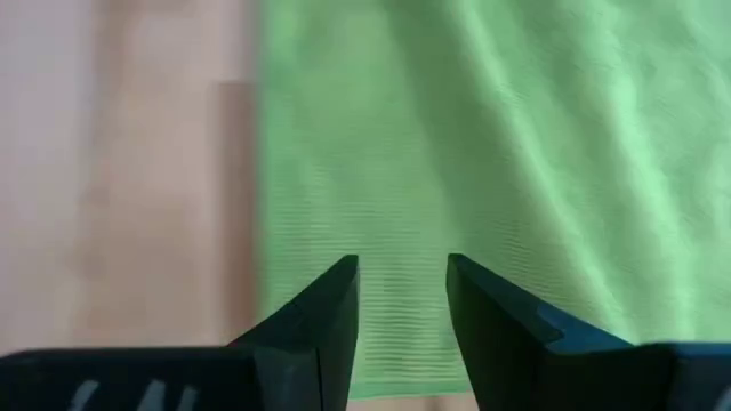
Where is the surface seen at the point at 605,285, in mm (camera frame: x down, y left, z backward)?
(32, -95, -148)

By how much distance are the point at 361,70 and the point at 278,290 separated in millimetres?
93

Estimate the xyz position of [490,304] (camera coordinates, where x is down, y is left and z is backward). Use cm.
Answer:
(2.0, -2.5, -7.5)

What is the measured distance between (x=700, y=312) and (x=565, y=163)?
8.1 centimetres

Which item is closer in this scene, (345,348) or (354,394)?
(345,348)

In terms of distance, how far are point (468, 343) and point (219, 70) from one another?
5.25 inches

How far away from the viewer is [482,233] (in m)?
0.147

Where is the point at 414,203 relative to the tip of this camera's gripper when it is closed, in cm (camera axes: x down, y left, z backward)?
(-2.0, -0.7, -3.7)

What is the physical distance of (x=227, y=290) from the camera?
13.9 cm

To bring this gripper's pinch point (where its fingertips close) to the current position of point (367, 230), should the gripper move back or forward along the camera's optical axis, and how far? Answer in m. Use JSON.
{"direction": "forward", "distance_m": 0.035}

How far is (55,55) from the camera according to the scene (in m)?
0.143

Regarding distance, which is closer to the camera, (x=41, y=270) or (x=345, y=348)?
(x=345, y=348)

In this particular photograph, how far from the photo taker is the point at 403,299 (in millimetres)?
142

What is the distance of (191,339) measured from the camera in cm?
13.7

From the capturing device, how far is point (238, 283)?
140mm

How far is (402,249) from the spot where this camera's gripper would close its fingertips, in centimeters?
3.6

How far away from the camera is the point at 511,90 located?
0.153 m

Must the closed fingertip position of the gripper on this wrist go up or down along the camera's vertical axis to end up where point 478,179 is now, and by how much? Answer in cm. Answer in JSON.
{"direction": "up", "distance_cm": 2.9}

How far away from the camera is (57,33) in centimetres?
14.4

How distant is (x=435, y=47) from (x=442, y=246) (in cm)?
8.1

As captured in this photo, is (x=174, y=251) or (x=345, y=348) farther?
(x=174, y=251)

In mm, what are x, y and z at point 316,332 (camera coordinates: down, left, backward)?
(21, 9, -62)

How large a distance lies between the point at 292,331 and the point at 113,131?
0.416 feet

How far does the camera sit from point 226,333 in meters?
0.138

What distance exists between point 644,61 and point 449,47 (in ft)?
0.281
